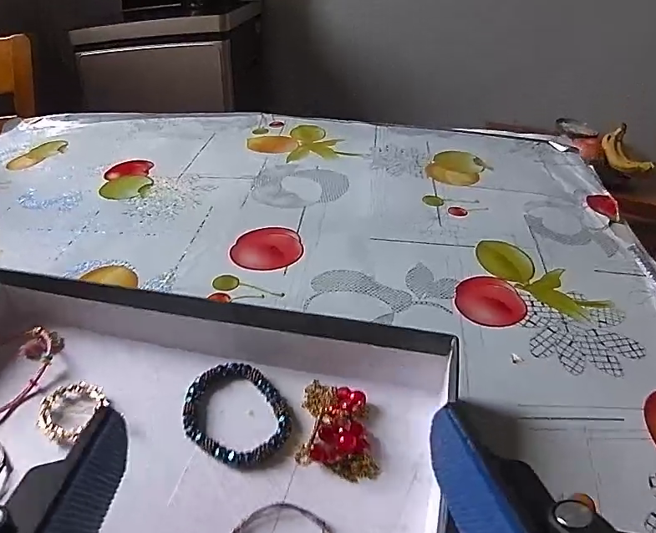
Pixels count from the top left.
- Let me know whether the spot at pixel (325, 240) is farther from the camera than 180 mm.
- yes
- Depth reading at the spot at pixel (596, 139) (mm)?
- roughly 1082 mm
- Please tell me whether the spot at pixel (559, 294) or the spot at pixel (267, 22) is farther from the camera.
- the spot at pixel (267, 22)
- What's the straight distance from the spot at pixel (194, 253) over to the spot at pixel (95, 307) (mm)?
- roughly 106 mm
